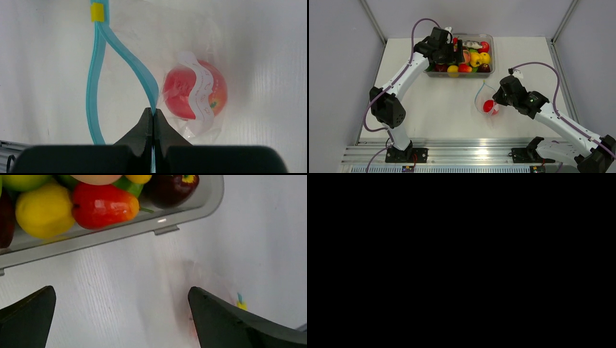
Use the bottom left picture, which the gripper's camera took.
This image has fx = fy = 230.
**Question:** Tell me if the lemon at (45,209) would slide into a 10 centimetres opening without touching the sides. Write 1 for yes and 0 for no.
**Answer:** 1

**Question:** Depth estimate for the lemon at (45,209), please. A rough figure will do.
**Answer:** 27 centimetres

